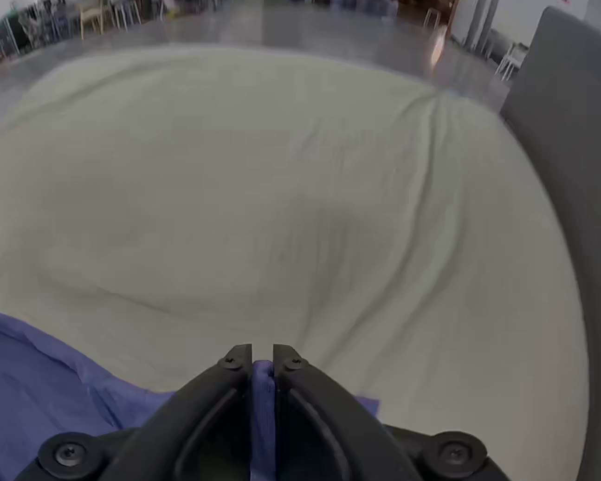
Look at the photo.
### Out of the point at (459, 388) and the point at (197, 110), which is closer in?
The point at (459, 388)

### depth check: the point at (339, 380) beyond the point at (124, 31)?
No

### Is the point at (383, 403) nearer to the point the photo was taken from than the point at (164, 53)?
Yes

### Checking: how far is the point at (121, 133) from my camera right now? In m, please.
0.432 meters

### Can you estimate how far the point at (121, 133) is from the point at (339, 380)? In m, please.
0.586 meters

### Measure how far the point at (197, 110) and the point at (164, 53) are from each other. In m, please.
0.485 meters

